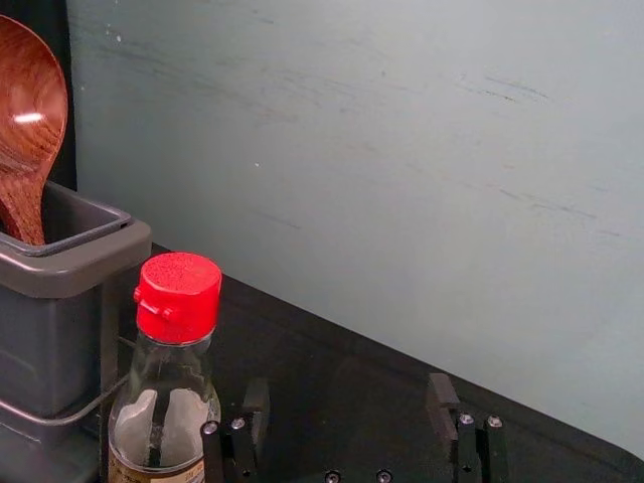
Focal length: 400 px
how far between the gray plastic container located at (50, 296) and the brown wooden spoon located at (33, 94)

It comes to 0.110 m.

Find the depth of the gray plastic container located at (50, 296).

0.144 m.

